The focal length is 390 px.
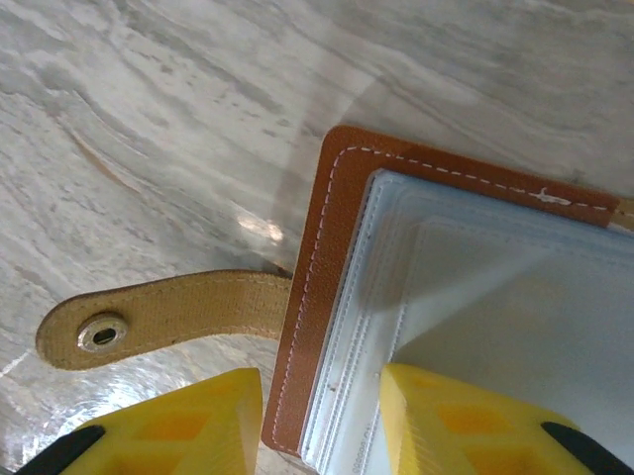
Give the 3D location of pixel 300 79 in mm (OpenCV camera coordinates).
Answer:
(-4, -33, 81)

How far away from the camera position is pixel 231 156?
9.3 centimetres

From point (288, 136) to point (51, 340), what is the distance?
66 millimetres

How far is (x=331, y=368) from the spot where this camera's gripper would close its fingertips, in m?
0.007

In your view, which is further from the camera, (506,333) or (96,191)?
(96,191)

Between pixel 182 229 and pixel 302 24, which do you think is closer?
pixel 302 24

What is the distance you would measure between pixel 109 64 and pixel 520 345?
11.4 cm

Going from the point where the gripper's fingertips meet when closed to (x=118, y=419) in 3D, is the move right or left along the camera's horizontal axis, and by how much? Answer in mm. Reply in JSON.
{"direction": "left", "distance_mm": 36}

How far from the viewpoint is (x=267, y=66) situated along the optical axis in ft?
0.269

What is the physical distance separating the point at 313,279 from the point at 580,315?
0.058 meters

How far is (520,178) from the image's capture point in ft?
0.248

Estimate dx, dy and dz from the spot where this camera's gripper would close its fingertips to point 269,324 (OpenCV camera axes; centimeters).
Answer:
(-1.4, -1.2, 1.2)

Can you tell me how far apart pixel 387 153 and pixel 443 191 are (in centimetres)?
1.4

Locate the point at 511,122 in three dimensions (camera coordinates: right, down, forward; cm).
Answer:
(3.7, -2.2, 7.4)

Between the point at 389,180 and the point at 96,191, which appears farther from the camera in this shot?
the point at 96,191

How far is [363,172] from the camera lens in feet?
0.271

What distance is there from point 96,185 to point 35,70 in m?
0.031

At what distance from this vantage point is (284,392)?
4.33 inches

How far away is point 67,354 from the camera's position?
8.2 centimetres

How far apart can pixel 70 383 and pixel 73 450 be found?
111 mm

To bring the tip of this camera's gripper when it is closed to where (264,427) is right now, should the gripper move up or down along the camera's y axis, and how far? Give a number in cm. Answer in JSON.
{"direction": "down", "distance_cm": 2.3}

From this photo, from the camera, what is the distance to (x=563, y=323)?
80 millimetres

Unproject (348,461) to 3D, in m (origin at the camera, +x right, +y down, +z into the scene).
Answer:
(0.008, 0.062, 0.107)

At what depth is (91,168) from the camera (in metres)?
0.105

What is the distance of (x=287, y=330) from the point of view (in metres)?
0.102
